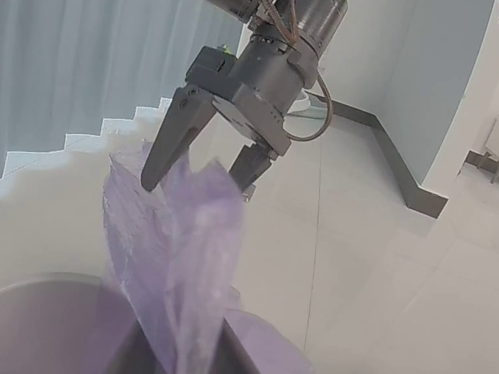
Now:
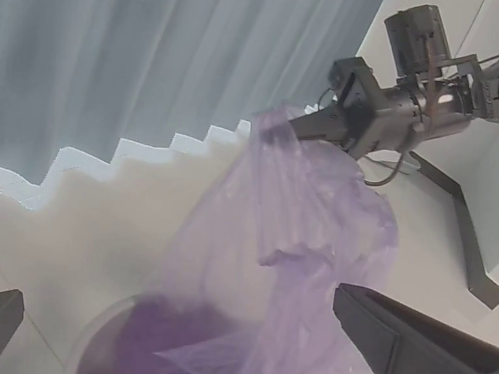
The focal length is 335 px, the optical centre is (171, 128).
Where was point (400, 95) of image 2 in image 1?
moved
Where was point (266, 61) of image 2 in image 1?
[144, 41]
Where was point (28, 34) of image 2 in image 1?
out of view
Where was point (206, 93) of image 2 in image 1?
[87, 84]
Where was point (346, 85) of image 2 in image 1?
moved
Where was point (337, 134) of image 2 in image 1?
moved
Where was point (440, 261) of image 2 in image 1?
[371, 188]
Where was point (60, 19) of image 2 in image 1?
out of view
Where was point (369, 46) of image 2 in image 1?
hidden
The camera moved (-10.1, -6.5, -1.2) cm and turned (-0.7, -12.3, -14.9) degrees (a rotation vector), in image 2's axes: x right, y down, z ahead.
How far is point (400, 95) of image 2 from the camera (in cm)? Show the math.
In image 1: it moved, so can't triangulate
Depth ≈ 26.9 cm
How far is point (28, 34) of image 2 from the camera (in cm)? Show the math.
In image 1: out of view, so can't triangulate
Depth ≈ 54.1 cm
